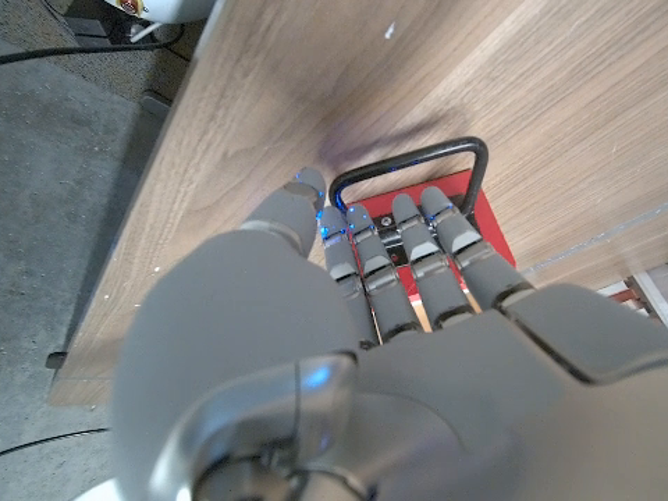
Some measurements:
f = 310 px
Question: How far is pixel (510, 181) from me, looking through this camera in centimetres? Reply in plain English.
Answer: Somewhere near 26.2cm.

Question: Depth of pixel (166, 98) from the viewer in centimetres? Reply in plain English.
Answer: Pixel (166, 98) sits about 106.9cm away.

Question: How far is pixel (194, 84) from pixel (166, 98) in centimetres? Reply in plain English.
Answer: Roughly 108.1cm.

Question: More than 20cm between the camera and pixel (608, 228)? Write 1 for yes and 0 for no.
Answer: 1

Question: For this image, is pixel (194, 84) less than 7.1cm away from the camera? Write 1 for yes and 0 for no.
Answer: 0

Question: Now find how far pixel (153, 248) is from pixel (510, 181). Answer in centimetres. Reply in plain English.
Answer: Just about 31.2cm.

